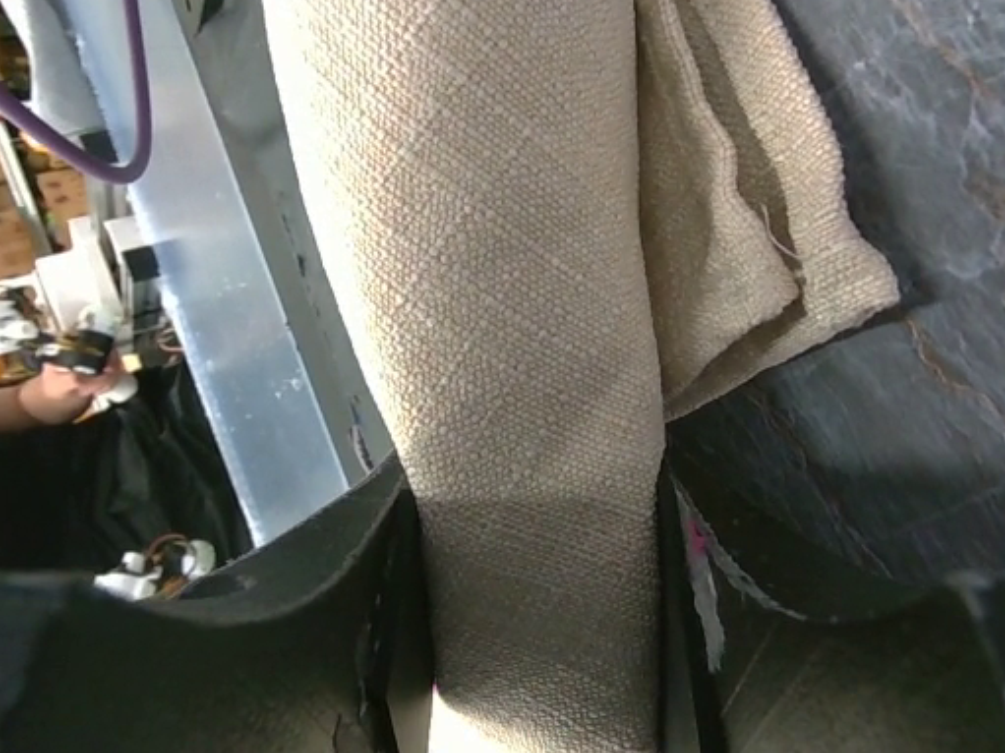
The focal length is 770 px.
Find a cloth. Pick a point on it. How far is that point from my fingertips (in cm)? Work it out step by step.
Where the fingertips would meet: pixel (545, 441), depth ~ 14.9 cm
Cloth: pixel (565, 146), depth ~ 9.5 cm
Forward = object depth - fingertip depth = 9.5 - 14.9 = -5.4 cm
Right of the fingertips ~ 0.3 cm
Down from the fingertips ~ -4.4 cm
Total distance = sqrt(forward**2 + right**2 + down**2) = sqrt((-5.4)**2 + 0.3**2 + (-4.4)**2) = 7.0 cm
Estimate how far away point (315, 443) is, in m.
0.37
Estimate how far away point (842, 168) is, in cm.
9.7
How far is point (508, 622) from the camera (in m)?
0.11
